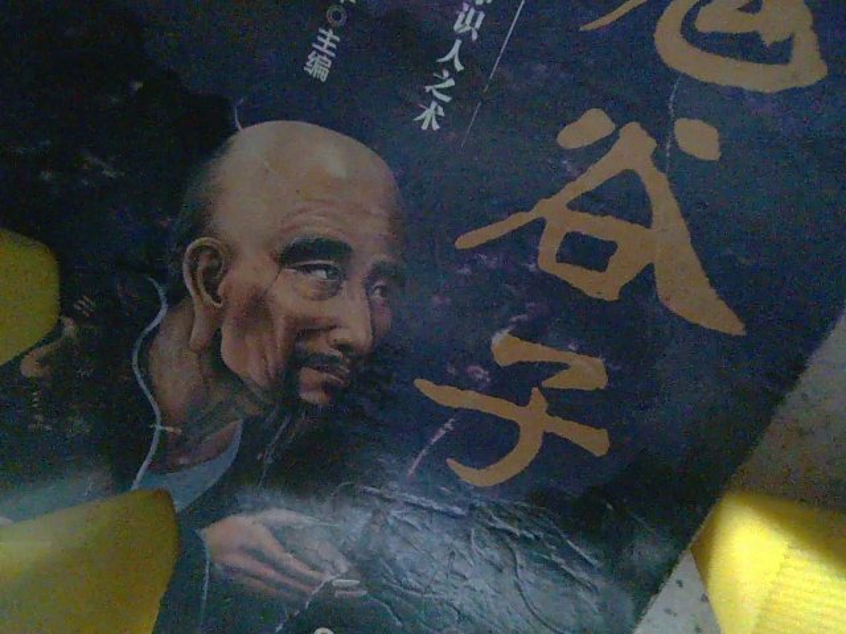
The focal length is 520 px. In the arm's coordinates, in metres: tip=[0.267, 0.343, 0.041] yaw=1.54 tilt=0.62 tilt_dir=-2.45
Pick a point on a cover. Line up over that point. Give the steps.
Cover: pixel (497, 260)
Going straight down, the gripper lands at: (445, 504)
Gap right in the image: about 0.012 m
Gap up in the image: about 0.045 m
Image right, in the arm's axes = (cos(yaw), sin(yaw)) = (cos(1.54), sin(1.54)) = (0.031, 1.000)
Image up, in the arm's axes = (-sin(yaw), cos(yaw)) = (-1.000, 0.031)
Move = gap right * image right + gap up * image up = 0.012 * (0.031, 1.000) + 0.045 * (-1.000, 0.031) = (-0.045, 0.013) m
Goal = tip + move = (0.267, 0.343) + (-0.045, 0.013) = (0.222, 0.356) m
Distance to move = sqrt((-0.045)^2 + 0.013^2) = 0.047 m
Lined up already (within 0.02 m)? 0.047 >= 0.02, so no
